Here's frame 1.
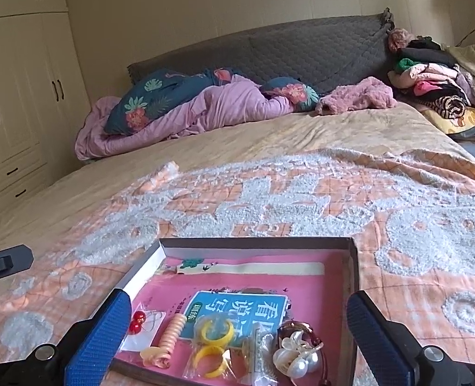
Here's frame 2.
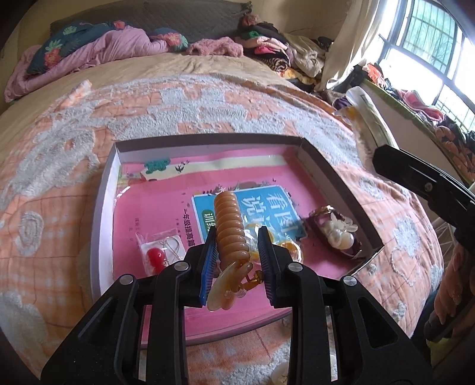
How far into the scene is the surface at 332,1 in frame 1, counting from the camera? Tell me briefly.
The surface at 332,1 in frame 1 sits about 172.4 cm away.

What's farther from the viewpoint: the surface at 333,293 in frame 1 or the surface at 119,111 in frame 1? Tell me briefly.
I'd go with the surface at 119,111 in frame 1.

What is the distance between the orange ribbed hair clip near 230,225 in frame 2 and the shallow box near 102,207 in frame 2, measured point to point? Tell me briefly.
The distance is about 13.0 cm.

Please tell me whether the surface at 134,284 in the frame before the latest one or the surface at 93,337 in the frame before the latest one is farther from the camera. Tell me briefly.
I'd go with the surface at 134,284 in the frame before the latest one.

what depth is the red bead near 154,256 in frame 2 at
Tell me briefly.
Approximately 13.2 cm.

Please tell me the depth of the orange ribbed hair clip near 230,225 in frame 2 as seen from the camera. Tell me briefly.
Looks like 10.8 cm.

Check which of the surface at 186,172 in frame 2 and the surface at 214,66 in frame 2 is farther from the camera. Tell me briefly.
The surface at 214,66 in frame 2 is farther.

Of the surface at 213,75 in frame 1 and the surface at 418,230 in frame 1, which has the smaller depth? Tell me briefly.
The nearer one is the surface at 418,230 in frame 1.

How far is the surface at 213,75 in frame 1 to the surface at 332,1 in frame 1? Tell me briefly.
110.7 cm or so.

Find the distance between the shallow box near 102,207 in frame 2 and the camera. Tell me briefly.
It's about 14.3 cm away.

